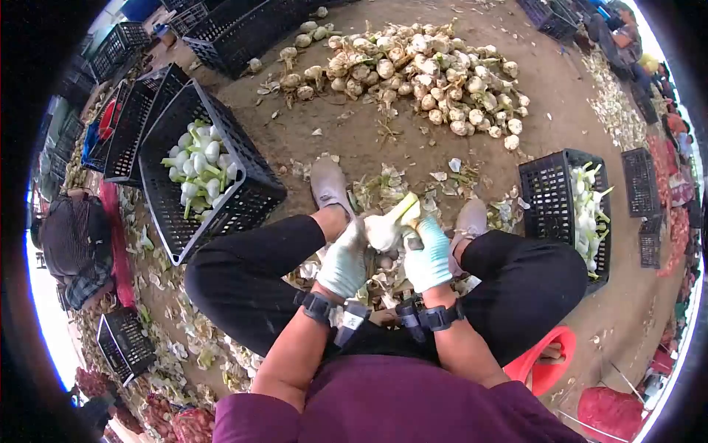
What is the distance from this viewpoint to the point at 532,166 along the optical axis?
59.8cm

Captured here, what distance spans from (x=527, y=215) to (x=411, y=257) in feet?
1.99

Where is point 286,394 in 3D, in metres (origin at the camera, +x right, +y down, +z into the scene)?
(-0.117, 0.220, 0.224)

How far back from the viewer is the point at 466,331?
11.17 inches

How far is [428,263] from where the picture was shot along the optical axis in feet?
0.94

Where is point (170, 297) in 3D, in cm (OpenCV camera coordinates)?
(-79.4, 26.9, 58.0)

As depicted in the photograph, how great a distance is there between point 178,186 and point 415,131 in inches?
29.71

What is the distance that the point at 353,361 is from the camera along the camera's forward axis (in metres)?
0.29

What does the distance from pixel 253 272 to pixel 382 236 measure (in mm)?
221

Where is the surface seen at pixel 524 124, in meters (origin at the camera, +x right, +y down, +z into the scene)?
(0.606, -0.419, 0.700)

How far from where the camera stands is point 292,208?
0.61m

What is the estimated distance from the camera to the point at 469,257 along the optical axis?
1.605 ft

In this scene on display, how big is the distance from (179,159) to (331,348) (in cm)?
69.3

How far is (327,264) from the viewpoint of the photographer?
30.9 cm

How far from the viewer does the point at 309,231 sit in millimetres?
460

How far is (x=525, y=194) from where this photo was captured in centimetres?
65.7

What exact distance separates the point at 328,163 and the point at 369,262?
332 mm

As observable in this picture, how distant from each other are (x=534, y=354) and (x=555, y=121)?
972mm
